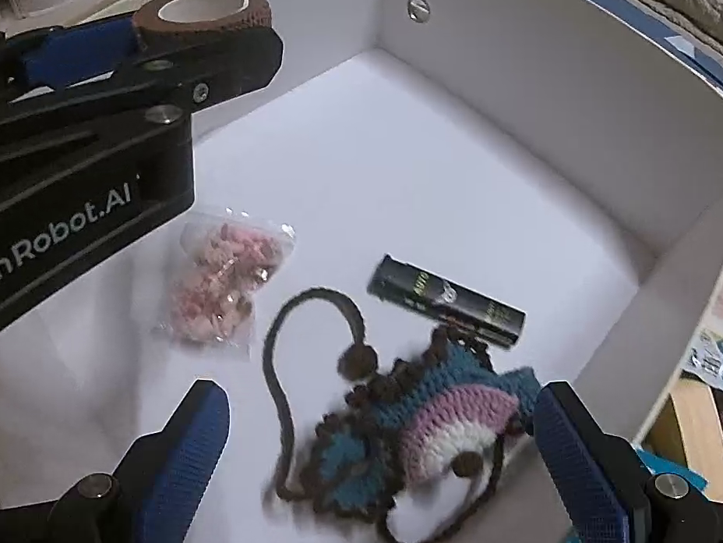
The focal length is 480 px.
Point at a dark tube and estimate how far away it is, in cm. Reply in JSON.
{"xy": [446, 301], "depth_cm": 23.1}
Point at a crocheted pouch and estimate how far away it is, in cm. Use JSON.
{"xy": [427, 428], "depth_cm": 17.6}
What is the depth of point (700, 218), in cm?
22.5
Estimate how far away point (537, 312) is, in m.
0.24
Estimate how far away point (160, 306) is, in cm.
22.7
